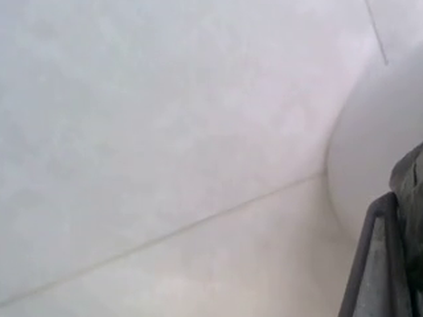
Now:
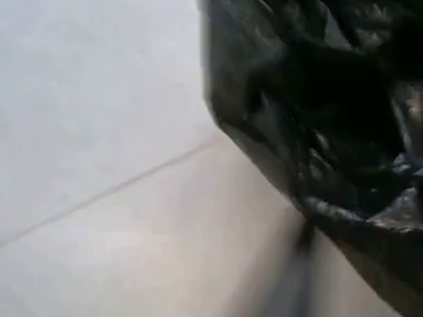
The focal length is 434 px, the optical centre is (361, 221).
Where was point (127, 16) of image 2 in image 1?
[202, 70]
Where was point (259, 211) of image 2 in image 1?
[307, 263]
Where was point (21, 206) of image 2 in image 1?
[79, 247]
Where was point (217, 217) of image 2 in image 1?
[266, 266]
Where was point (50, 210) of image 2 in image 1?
[107, 252]
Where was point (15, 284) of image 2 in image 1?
out of view
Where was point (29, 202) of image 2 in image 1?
[87, 244]
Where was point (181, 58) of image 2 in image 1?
[248, 112]
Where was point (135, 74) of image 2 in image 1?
[203, 125]
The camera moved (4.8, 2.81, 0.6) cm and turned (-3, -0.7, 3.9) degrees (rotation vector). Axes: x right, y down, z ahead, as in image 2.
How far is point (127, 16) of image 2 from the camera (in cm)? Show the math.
Same point in image 1: (202, 70)
Lens distortion: small
Corrected for the turn = (202, 70) rotated by (3, 0.7, -3.9) degrees = (194, 56)
Parallax in x = 194 - 127 = 67 px
Pixels from centre = 194 - 361 = -167 px
Depth = (focal length * move right - pixels from centre * move ahead) / parallax = (434 * 4.8 - (-167) * 0.6) / 67 = (2083.2 - (-100.2)) / 67 = 2183.4 / 67 = 32.6 cm
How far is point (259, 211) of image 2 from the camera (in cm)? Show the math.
Same point in image 1: (307, 263)
Lens distortion: small
Corrected for the turn = (307, 263) rotated by (3, 0.7, -3.9) degrees = (315, 244)
Parallax in x = 315 - 259 = 56 px
Pixels from centre = 315 - 361 = -46 px
Depth = (focal length * move right - pixels from centre * move ahead) / parallax = (434 * 4.8 - (-46) * 0.6) / 56 = (2083.2 - (-27.6)) / 56 = 2110.8 / 56 = 37.7 cm
